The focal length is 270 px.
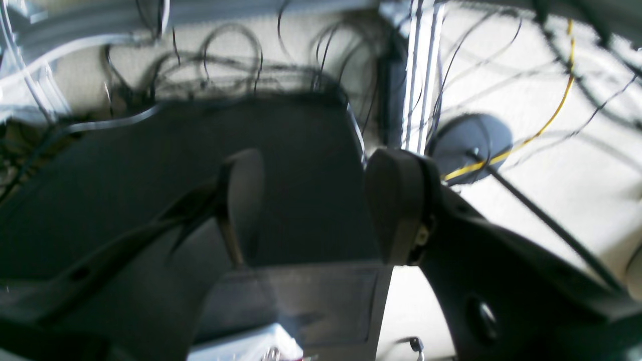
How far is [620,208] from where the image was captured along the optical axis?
2.980 feet

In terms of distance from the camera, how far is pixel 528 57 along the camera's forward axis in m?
0.62

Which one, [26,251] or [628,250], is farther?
[628,250]

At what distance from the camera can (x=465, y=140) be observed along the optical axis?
0.72 m

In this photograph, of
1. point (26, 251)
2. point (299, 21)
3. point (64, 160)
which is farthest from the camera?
point (299, 21)

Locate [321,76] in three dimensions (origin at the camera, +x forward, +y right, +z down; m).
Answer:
(0.610, -0.011, -0.238)

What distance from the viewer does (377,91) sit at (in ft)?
2.04

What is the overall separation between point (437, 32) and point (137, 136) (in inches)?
23.28

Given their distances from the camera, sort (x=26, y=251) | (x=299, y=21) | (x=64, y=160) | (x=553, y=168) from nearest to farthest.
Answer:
(x=26, y=251), (x=64, y=160), (x=299, y=21), (x=553, y=168)

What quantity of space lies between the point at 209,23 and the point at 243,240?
608 millimetres

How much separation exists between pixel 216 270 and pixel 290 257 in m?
0.16

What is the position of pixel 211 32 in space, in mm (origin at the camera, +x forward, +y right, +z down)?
(558, -237, -311)

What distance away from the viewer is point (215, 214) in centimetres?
8.5

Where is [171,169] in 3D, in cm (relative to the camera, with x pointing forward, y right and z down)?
(36.6, -20.9, -1.9)

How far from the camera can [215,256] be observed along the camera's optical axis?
0.285ft

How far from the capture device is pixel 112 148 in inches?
16.44

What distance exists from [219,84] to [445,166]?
2.027 feet

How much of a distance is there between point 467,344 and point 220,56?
25.92 inches

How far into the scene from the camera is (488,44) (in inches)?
23.76

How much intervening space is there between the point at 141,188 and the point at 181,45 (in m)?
0.39

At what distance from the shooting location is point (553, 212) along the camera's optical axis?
3.029ft

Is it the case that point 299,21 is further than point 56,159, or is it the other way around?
point 299,21

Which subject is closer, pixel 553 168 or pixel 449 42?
pixel 449 42
